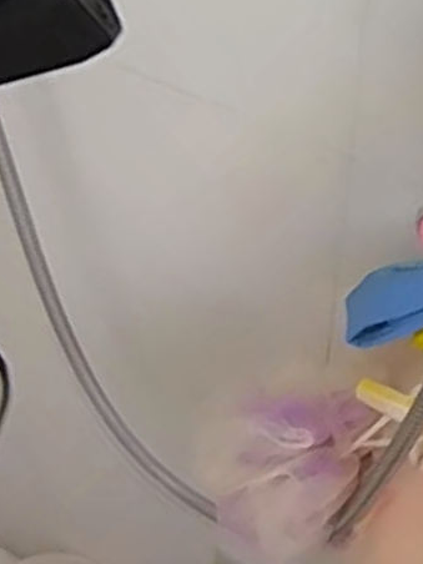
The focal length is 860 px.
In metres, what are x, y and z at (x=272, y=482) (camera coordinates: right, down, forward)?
(0.041, 0.136, 0.571)

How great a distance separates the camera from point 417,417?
481 mm

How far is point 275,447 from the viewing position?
57.7 centimetres

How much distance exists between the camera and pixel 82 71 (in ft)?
2.30

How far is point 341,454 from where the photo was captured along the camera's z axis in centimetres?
60.3

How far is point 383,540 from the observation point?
1.849 feet

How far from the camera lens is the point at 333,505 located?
1.818ft

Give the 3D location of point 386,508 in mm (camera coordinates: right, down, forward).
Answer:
(119, 155, 566)

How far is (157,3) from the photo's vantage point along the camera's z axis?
0.67 meters

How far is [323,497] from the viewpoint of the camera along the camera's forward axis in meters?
0.55

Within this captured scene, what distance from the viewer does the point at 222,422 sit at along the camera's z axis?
0.62 m
